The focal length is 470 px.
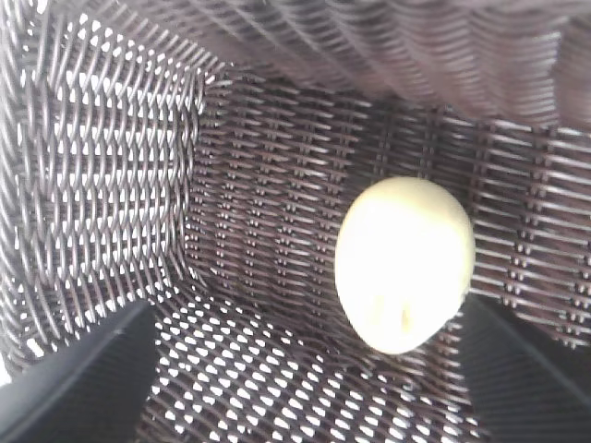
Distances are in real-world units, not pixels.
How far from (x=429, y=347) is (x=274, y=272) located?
17.0 centimetres

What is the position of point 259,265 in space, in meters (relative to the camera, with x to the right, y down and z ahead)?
(-0.021, 0.030, 0.261)

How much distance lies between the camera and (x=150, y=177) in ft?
0.866

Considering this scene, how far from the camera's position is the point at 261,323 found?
259 millimetres

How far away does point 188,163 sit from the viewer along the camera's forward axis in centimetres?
27.8

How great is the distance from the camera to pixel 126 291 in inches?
10.47

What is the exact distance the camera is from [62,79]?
0.212 meters

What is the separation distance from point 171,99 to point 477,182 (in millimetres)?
163

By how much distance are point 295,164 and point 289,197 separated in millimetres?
18

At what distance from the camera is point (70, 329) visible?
0.790ft

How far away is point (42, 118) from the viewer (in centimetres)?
21.2

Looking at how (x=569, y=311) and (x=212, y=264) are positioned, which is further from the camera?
(x=212, y=264)

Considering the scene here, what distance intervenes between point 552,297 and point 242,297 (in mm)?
154

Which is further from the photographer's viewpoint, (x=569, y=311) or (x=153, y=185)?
(x=153, y=185)

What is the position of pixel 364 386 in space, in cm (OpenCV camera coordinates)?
(3.2, 8.7, 23.5)

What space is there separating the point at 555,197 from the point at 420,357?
148 mm

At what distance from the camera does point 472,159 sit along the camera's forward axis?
21.4cm

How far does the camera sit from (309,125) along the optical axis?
246 millimetres

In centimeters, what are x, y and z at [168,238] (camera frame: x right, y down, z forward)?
(-7.7, 1.6, 28.0)

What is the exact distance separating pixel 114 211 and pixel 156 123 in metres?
0.053
